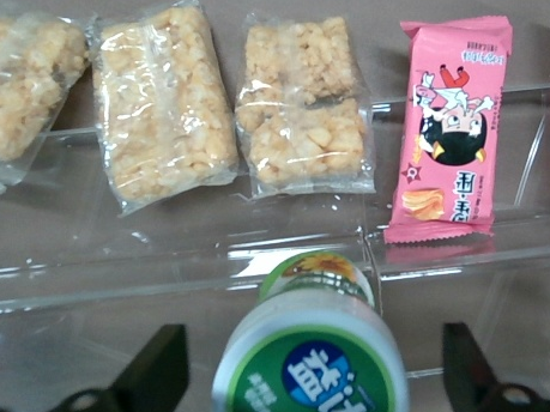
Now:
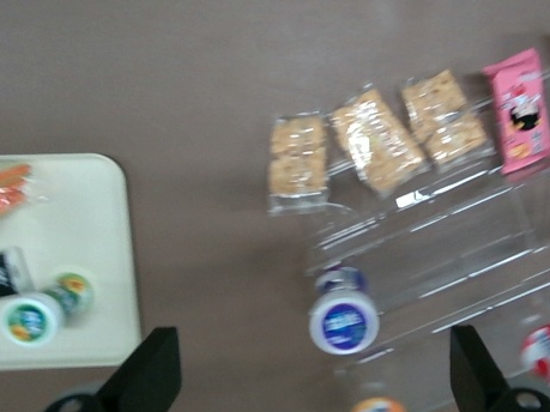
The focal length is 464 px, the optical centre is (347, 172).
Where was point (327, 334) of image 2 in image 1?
out of view
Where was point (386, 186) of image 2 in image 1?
[133, 190]
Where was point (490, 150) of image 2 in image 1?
[369, 185]
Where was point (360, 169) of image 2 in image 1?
[105, 143]
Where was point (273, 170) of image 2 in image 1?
out of view
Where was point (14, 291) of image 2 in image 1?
out of view
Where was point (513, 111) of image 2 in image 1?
[432, 117]
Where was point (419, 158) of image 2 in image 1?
[219, 155]
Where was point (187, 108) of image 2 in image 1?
out of view
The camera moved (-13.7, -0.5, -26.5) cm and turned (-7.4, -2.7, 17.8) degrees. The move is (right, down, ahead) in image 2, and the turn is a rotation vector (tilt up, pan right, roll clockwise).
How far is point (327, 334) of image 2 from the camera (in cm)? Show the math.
Match in image 1: out of view, so can't triangulate
Depth ≈ 40.3 cm
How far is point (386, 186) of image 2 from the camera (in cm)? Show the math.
Match in image 1: (133, 190)
Lens distortion: small
With the camera's turn undone = (133, 190) rotated by (7.4, 2.7, -17.8) degrees = (166, 191)
Shift in x = 166 - 386 = -220 px
Pixels from centre = 166 - 347 = -181 px
Depth = (focal length * move right - pixels from centre * move ahead) / shift = (464 * (-13.7) - (-181) * (-26.5)) / (-220) = (-6356.8 - 4796.5) / (-220) = -11153.3 / (-220) = 50.7 cm
